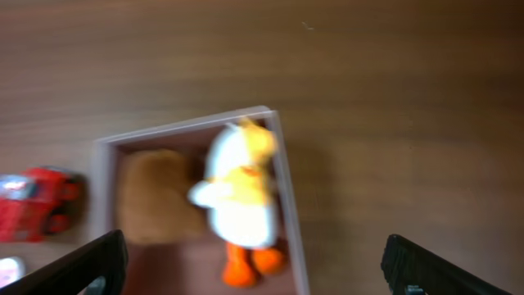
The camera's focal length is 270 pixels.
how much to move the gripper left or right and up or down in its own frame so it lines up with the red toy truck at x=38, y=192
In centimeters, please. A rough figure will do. The gripper should go 27 cm left and 12 cm down.
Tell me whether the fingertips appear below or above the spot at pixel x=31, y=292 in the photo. The fingertips appear above the spot at pixel x=31, y=292 in the photo.
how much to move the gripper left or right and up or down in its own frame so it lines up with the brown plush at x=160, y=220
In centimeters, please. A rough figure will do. The sideways and vertical offset from the gripper's axis to the brown plush at x=160, y=220 is 10 cm left and 11 cm down.
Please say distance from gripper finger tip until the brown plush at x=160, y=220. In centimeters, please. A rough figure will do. Roughly 21 cm.
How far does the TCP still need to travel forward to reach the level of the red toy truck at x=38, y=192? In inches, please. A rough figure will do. The red toy truck at x=38, y=192 is 8 in ahead.
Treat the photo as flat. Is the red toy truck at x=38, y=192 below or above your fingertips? In the photo, the red toy truck at x=38, y=192 is above the fingertips.
